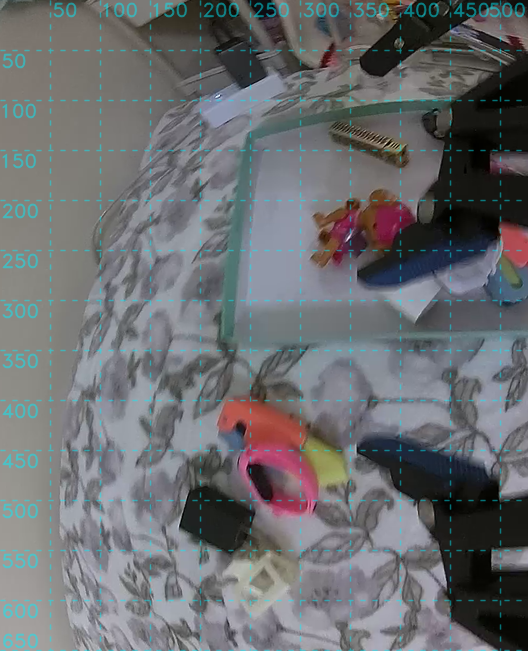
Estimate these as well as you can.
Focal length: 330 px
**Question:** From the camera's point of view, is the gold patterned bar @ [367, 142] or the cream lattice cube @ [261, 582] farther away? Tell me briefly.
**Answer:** The gold patterned bar.

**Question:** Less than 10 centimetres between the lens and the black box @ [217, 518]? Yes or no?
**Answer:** No.

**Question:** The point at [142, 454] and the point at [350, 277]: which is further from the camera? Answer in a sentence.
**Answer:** The point at [142, 454] is deeper.

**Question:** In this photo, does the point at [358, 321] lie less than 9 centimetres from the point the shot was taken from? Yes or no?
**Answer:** No.

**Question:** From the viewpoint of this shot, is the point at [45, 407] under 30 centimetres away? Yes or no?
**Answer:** No.

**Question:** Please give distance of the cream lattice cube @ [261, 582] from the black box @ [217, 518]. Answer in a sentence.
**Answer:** I get 6.2 centimetres.

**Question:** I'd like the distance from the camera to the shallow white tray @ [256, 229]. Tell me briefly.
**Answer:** 29.5 centimetres, roughly.

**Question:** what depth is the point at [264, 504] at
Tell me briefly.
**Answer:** 21.4 centimetres, roughly.

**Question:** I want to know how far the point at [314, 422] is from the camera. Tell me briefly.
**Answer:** 23.1 centimetres from the camera.

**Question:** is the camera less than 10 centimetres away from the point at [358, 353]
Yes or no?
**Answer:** No.

